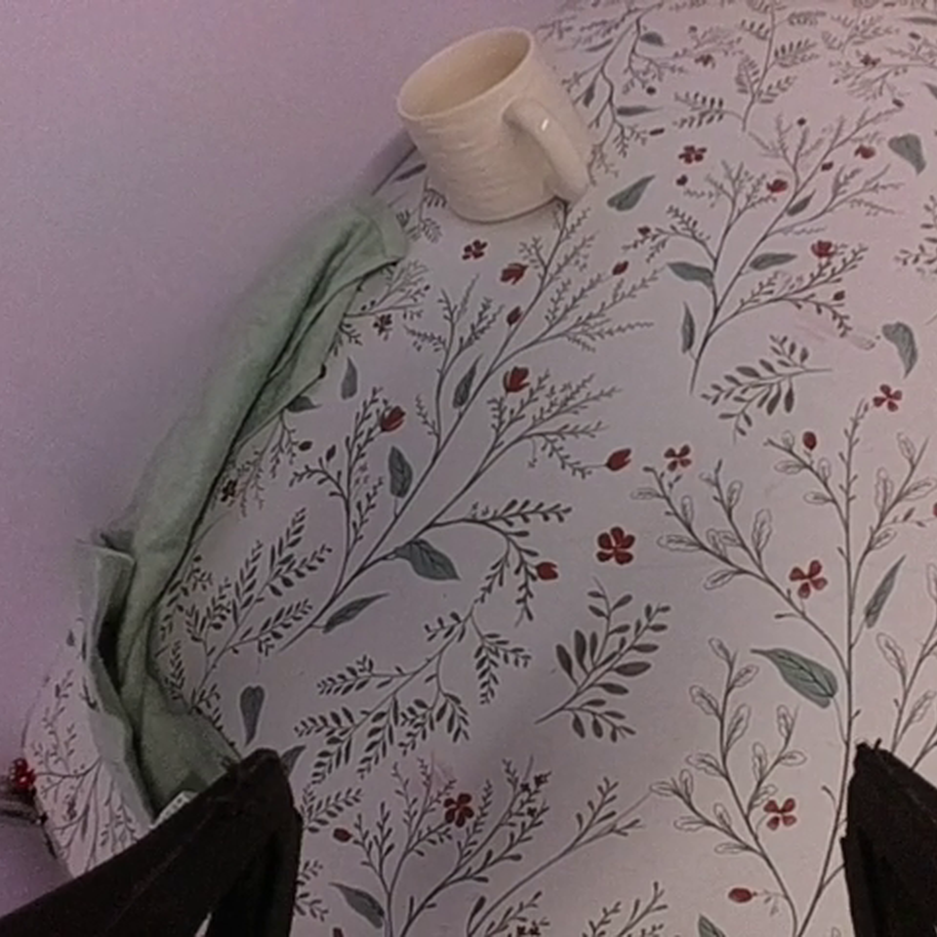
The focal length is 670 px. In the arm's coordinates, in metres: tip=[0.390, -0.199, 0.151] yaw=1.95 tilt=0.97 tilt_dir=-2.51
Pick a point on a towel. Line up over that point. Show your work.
Towel: pixel (244, 391)
Where the gripper would land: (715, 782)
Gap right in the image ≈ -0.258 m
Gap up in the image ≈ 0.215 m
Image right, in the arm's axes = (cos(yaw), sin(yaw)) = (cos(1.95), sin(1.95)) = (-0.370, 0.929)
Image up, in the arm's axes = (-sin(yaw), cos(yaw)) = (-0.929, -0.370)
Move = gap right × image right + gap up × image up = -0.258 × (-0.370, 0.929) + 0.215 × (-0.929, -0.370) = (-0.104, -0.319) m
Target = tip + move = (0.390, -0.199) + (-0.104, -0.319) = (0.286, -0.518) m
Length of the move = √((-0.104)² + (-0.319)²) = 0.336 m
Already lined up (within 0.02 m)? 0.336 ≥ 0.02, so no
